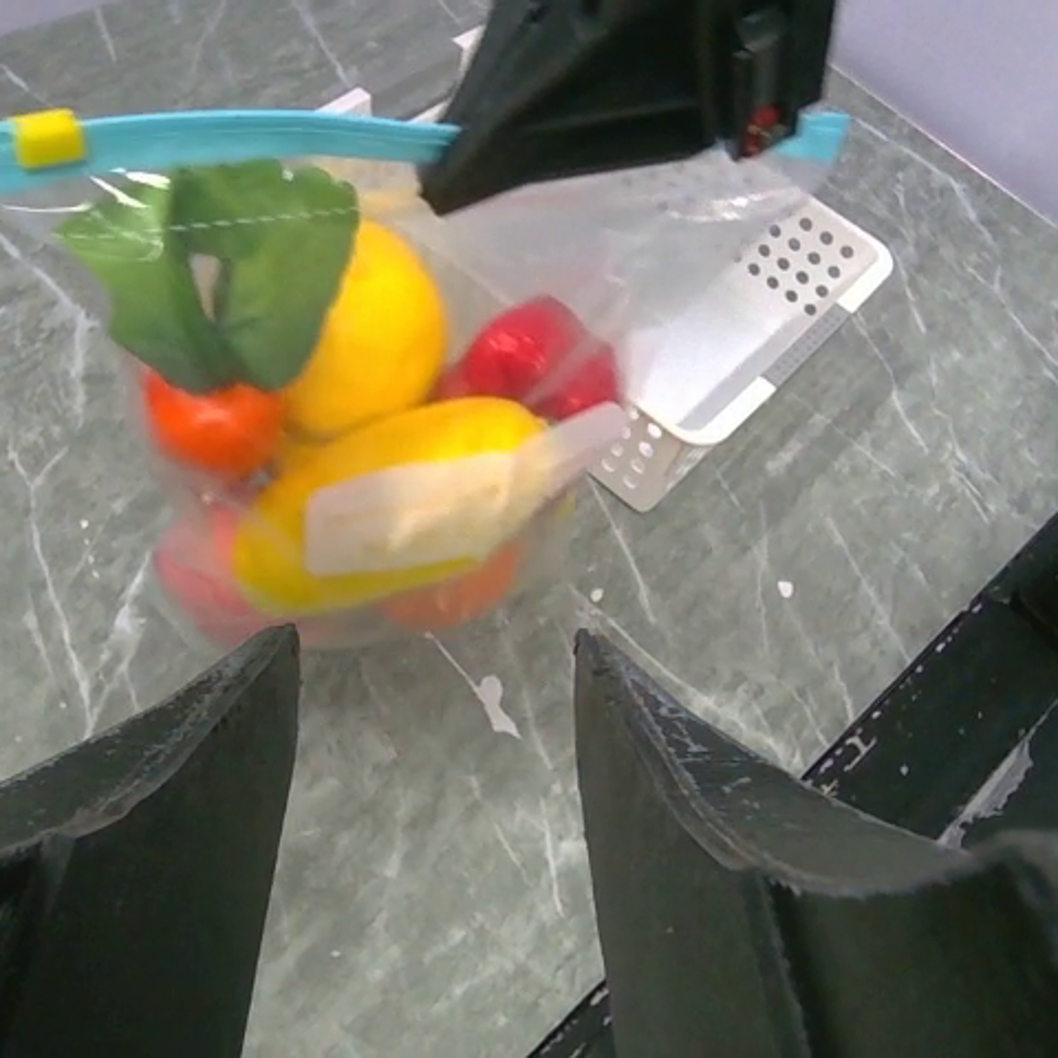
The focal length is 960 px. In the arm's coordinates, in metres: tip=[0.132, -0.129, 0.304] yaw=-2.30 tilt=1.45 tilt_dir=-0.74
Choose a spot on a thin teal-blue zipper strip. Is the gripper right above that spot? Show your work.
Thin teal-blue zipper strip: pixel (201, 137)
Spot straight below the gripper: (348, 950)
Gap right in the picture: about -0.059 m
Gap up in the picture: about 0.135 m
Picture right, in the arm's axes = (cos(yaw), sin(yaw)) = (cos(-2.30), sin(-2.30)) = (-0.666, -0.746)
Picture up, in the arm's axes = (-sin(yaw), cos(yaw)) = (0.746, -0.666)
Move = gap right * picture right + gap up * picture up = -0.059 * (-0.666, -0.746) + 0.135 * (0.746, -0.666) = (0.140, -0.046) m
Target = tip + move = (0.132, -0.129) + (0.140, -0.046) = (0.272, -0.175) m
Length of the move = sqrt(0.140^2 + (-0.046)^2) = 0.147 m
Lined up (within 0.02 m)? 0.147 >= 0.02, so no
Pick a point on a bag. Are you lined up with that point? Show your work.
Bag: pixel (384, 353)
Spot straight below the gripper: (348, 950)
Gap right in the picture: about -0.010 m (measured parallel to the ground, though from here the point appears right of the landing spot)
Gap up in the picture: about 0.142 m
Picture right, in the arm's axes = (cos(yaw), sin(yaw)) = (cos(-2.30), sin(-2.30)) = (-0.666, -0.746)
Picture up, in the arm's axes = (-sin(yaw), cos(yaw)) = (0.746, -0.666)
Move = gap right * picture right + gap up * picture up = -0.010 * (-0.666, -0.746) + 0.142 * (0.746, -0.666) = (0.113, -0.087) m
Target = tip + move = (0.132, -0.129) + (0.113, -0.087) = (0.245, -0.216) m
Length of the move = sqrt(0.113^2 + (-0.087)^2) = 0.143 m
Lined up (within 0.02 m)? 0.143 >= 0.02, so no
